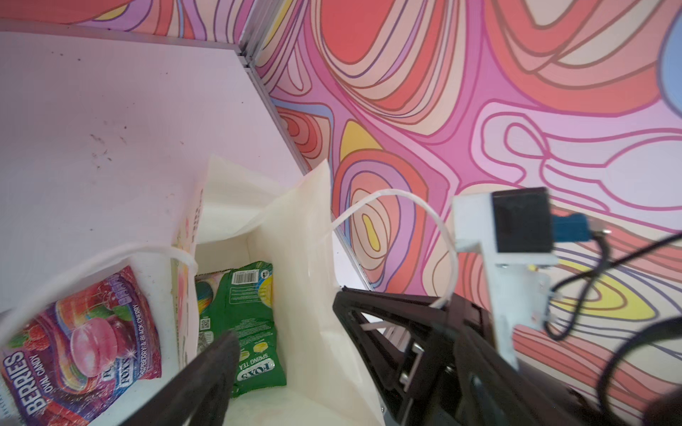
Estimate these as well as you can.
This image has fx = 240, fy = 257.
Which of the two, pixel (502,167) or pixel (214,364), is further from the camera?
pixel (502,167)

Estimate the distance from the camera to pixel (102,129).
34.3 centimetres

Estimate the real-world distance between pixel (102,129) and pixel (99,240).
15.5 centimetres

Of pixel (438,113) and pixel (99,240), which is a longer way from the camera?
pixel (438,113)

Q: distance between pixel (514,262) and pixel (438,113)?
34.2 centimetres

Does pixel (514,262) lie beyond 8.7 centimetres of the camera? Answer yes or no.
yes

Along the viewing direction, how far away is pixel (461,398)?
12.9 centimetres

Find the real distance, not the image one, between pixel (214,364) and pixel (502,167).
43.1 centimetres

